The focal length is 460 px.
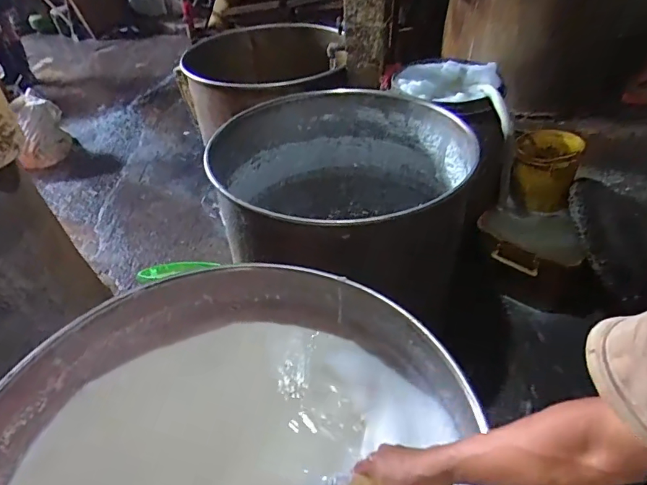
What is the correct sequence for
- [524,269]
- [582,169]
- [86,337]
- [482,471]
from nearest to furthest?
1. [482,471]
2. [86,337]
3. [524,269]
4. [582,169]

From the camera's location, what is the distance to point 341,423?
0.805 metres

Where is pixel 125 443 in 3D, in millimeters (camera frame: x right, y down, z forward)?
(-382, 389, 889)

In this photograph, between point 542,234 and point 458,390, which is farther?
point 542,234

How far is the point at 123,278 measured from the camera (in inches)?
79.22

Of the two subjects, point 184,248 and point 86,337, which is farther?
point 184,248

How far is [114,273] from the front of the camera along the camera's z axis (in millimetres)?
2041

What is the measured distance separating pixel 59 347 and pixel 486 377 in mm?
1303

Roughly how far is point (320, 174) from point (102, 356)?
1.063 metres

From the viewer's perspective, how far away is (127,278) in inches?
79.32

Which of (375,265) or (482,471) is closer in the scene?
(482,471)

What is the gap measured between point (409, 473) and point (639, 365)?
343mm

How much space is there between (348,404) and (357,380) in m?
0.055

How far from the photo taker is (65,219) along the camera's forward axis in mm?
2416

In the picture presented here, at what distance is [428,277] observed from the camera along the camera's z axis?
1717mm

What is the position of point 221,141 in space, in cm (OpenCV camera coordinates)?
(-33.5, -33.1, 151.7)

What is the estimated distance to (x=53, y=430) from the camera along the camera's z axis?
84.6cm

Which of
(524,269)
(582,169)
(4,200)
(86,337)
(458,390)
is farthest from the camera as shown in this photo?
(582,169)

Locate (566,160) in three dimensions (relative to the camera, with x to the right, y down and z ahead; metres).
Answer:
(0.827, -0.279, 1.569)

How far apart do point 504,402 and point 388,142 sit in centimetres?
96.2

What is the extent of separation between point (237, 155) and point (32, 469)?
1060 millimetres

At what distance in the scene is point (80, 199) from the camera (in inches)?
101.89

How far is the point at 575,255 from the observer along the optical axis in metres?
1.480
